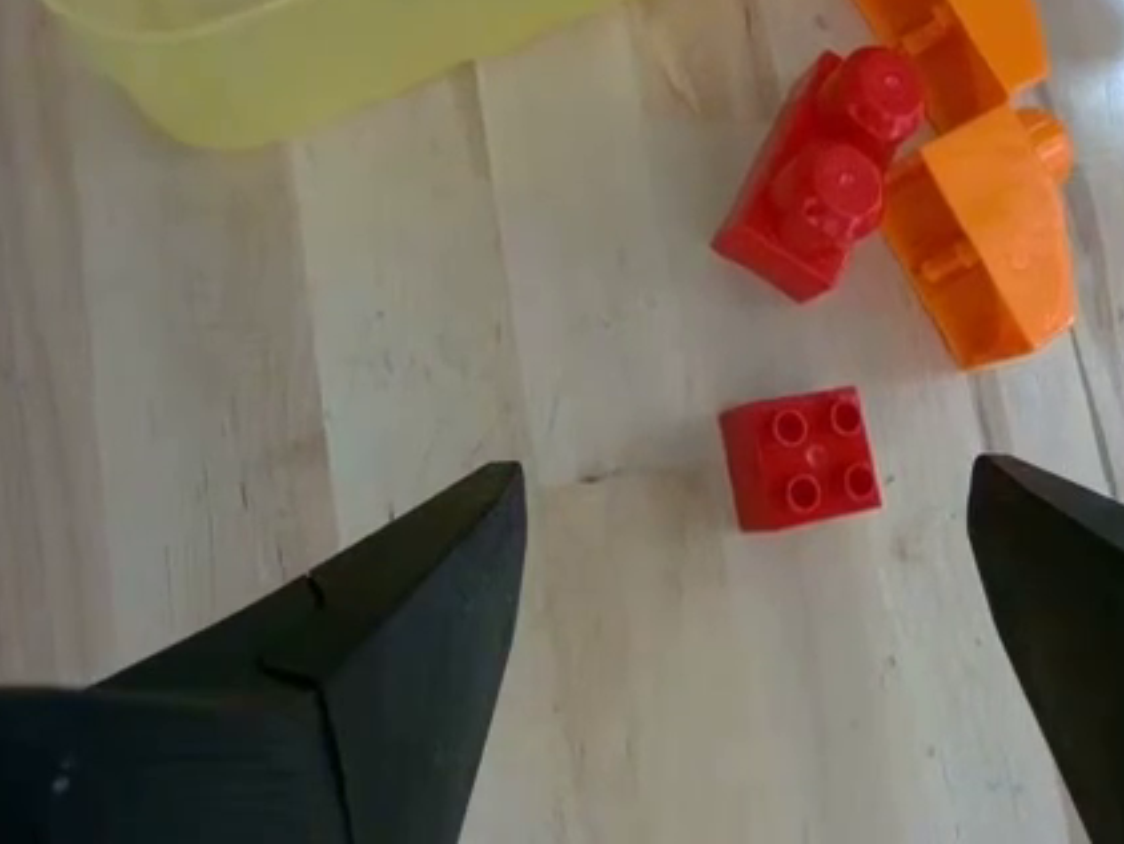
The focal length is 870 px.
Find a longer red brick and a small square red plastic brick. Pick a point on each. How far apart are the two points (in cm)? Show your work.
Longer red brick: at (816, 211), depth ≈ 21.2 cm
Small square red plastic brick: at (800, 461), depth ≈ 21.3 cm
Offset across the image ≈ 6.1 cm
Depth offset = 21.3 - 21.2 = 0.1 cm
Straight-line distance = √(offset across the image² + depth offset²) = √(6.1² + 0.1²) = 6.1 cm
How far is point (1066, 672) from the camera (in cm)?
8.6
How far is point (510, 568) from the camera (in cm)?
9.8
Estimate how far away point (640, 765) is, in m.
0.204
